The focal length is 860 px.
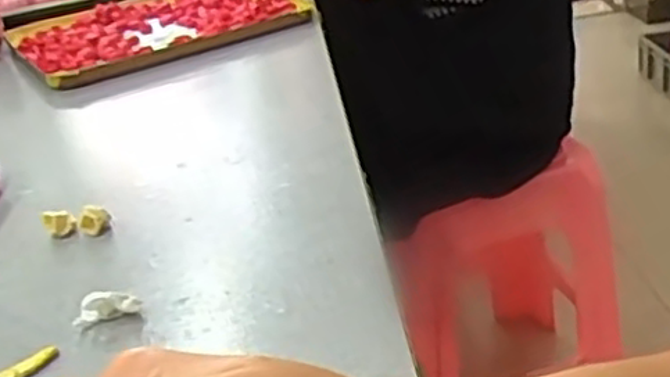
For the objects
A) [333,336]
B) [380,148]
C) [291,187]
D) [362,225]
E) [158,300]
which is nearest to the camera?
[333,336]

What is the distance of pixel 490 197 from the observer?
108.0cm

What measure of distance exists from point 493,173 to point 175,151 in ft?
2.026

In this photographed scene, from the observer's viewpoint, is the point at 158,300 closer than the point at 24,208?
Yes

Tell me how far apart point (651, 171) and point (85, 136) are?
175.1cm

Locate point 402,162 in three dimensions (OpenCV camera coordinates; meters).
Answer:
(0.082, -0.030, 1.033)

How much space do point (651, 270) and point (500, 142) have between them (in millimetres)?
949

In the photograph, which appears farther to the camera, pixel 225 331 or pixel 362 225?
pixel 362 225

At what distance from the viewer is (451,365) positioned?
1.173 m

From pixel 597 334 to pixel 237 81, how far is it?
77.4cm

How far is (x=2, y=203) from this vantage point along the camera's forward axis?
501 millimetres

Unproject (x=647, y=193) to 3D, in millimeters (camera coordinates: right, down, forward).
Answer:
(736, 12, 2024)

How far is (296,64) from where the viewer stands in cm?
69.6

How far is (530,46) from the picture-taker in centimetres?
103.5

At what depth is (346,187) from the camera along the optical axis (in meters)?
0.463

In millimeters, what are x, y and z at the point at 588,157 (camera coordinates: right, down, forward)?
(328, -40, 1111)

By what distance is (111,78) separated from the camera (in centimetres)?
67.7

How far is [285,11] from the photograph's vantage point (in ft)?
2.505

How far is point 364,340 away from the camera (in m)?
0.340

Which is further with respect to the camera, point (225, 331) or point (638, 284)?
point (638, 284)

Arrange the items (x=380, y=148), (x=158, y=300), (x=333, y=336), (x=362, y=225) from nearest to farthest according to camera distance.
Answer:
(x=333, y=336) → (x=158, y=300) → (x=362, y=225) → (x=380, y=148)

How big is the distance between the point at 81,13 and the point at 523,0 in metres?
0.498

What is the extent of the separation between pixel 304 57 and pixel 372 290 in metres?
0.374
